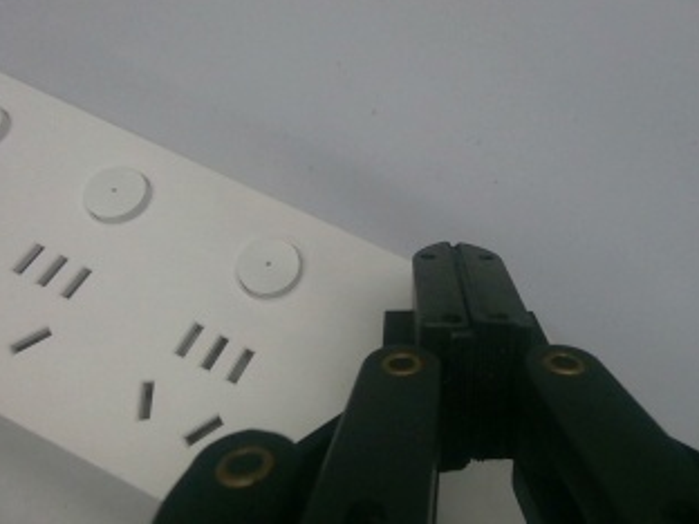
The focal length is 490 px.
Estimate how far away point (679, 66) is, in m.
0.20
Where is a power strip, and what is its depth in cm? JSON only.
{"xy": [153, 310], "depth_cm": 10.5}
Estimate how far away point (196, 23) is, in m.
0.18
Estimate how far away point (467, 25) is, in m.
0.19
